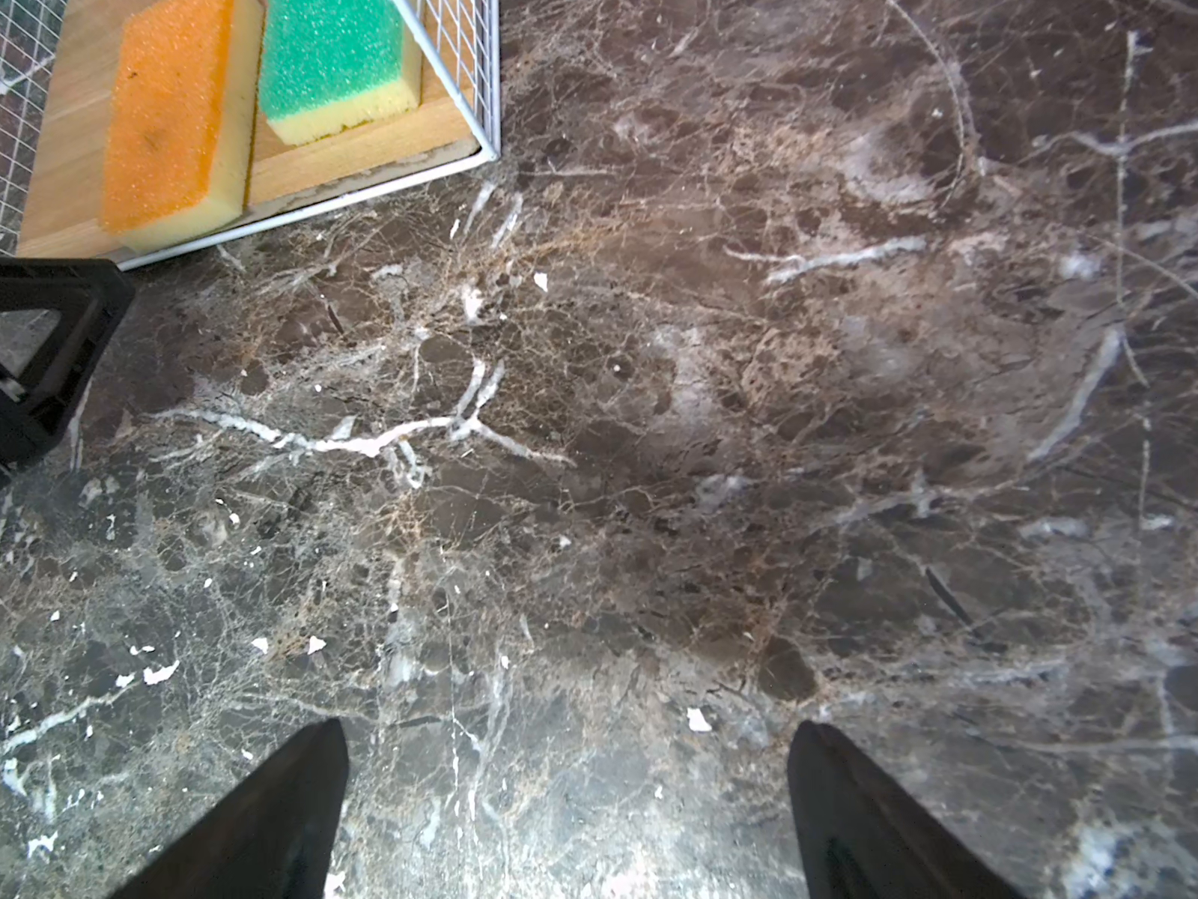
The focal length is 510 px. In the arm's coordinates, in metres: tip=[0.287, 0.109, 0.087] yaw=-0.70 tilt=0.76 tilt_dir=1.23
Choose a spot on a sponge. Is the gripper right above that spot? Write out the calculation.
Sponge: at (182, 120)
Going straight down, the gripper lands at: (633, 684)
Error right in the image ≈ -0.193 m
Error up in the image ≈ 0.227 m
Image right, in the arm's axes = (cos(yaw), sin(yaw)) = (cos(-0.70), sin(-0.70)) = (0.765, -0.644)
Image up, in the arm's axes = (-sin(yaw), cos(yaw)) = (0.644, 0.765)
Move = error right × image right + error up × image up = -0.193 × (0.765, -0.644) + 0.227 × (0.644, 0.765) = (-0.001, 0.298) m
New position = tip + move = (0.287, 0.109) + (-0.001, 0.298) = (0.286, 0.407) m
Length of the move = √((-0.001)² + 0.298²) = 0.298 m
Lined up (within 0.02 m)? 0.298 ≥ 0.02, so no
